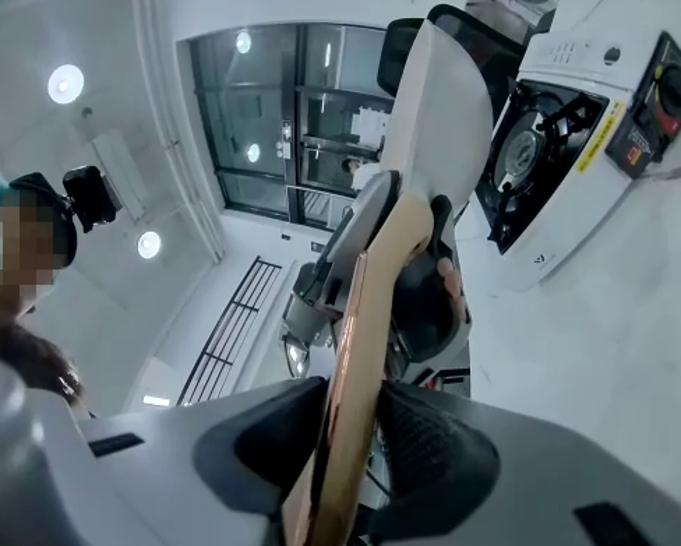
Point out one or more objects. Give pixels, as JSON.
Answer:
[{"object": "white gas stove", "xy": [568, 152]}]

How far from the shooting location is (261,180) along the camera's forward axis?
3887 mm

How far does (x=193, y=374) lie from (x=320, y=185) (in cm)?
439.4

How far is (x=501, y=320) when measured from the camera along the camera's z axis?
292 millimetres

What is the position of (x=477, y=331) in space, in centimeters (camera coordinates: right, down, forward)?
(26.3, 11.2, 35.1)

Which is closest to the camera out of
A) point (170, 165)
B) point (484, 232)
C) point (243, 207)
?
point (484, 232)

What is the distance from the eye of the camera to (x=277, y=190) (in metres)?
4.01

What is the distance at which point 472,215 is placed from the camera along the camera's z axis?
49.2 centimetres

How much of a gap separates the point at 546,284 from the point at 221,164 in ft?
16.45

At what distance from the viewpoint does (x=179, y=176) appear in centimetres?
320.5

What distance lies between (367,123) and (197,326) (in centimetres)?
489.9

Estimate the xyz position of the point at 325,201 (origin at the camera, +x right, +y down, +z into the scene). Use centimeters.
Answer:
(-28.9, -136.9, 395.4)

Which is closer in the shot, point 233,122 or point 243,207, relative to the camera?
point 233,122

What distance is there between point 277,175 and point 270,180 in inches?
7.16

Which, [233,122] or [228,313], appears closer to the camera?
[233,122]

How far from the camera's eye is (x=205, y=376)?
139.59 inches

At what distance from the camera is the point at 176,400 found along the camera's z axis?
315.2 cm

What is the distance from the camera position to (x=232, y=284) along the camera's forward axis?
183.31 inches
